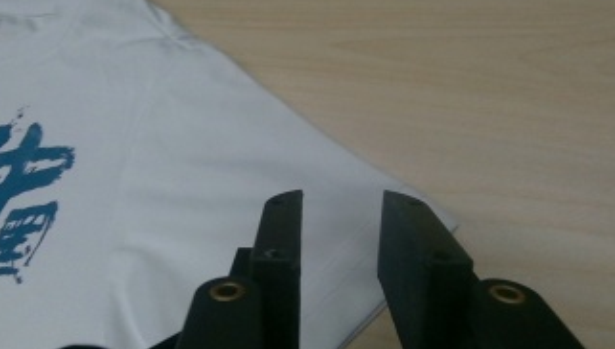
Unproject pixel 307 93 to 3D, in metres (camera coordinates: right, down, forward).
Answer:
(0.000, -0.035, 0.181)

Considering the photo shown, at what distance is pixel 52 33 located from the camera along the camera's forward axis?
228mm

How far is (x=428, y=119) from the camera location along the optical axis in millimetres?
166

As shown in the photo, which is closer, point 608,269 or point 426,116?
point 608,269

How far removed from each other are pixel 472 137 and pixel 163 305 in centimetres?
13.2

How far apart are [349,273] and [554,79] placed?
4.26 inches

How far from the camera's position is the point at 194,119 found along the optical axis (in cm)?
18.6

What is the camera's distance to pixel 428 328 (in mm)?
76

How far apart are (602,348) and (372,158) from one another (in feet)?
0.31

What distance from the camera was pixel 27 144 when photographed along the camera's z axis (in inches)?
7.82

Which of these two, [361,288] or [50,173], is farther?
[50,173]

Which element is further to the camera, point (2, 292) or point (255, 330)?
point (2, 292)

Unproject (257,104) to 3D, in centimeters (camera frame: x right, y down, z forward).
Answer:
(-2.2, -3.0, 18.3)

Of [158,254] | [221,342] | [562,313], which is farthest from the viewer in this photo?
[158,254]

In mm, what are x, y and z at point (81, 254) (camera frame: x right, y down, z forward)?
(-93, 33, 168)

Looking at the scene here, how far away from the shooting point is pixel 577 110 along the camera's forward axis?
0.510 ft

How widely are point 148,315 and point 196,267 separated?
0.080 ft

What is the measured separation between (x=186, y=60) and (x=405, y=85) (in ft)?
0.34

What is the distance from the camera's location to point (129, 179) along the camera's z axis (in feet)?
0.59

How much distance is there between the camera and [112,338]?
150 mm

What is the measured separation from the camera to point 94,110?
0.20 m

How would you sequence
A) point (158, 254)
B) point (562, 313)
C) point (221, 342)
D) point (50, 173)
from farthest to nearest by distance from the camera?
point (50, 173) > point (158, 254) > point (562, 313) > point (221, 342)
